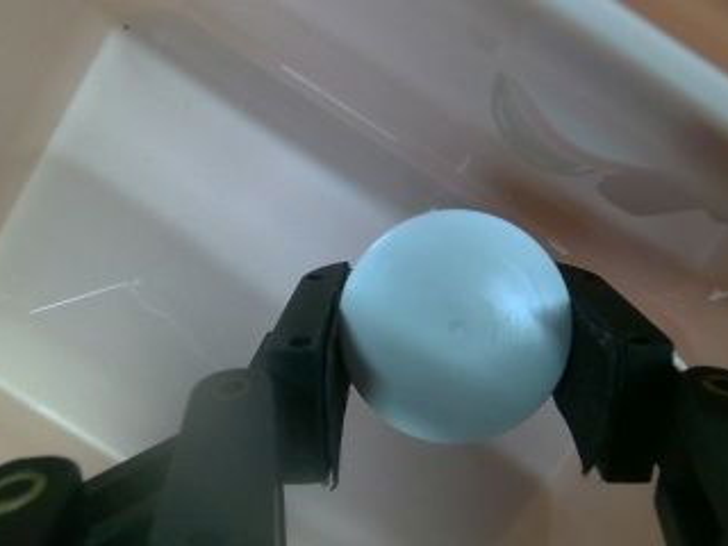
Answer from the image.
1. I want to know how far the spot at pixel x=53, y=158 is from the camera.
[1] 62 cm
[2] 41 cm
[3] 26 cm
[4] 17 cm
[4]
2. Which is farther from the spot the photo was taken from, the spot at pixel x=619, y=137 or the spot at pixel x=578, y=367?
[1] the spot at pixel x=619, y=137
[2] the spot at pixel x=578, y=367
[1]
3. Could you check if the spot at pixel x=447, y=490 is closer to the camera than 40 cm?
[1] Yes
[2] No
[1]
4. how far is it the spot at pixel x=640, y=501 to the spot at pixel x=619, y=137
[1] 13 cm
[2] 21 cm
[1]
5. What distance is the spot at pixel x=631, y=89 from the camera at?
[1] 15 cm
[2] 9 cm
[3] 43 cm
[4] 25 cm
[1]
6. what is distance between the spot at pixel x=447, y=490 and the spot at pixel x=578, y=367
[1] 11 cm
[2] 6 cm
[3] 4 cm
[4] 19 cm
[1]
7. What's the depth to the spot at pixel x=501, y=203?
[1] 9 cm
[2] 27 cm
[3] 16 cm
[3]
